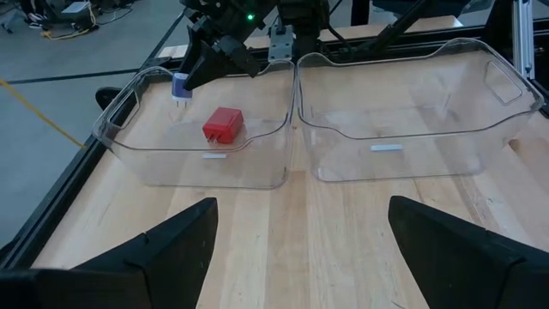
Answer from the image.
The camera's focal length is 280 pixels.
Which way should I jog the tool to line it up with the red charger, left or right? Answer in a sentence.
Relative to the end effector, the red charger falls on the left.

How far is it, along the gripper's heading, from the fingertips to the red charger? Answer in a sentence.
In the gripper's forward direction, the gap from the tips to the red charger measures 33.2cm.

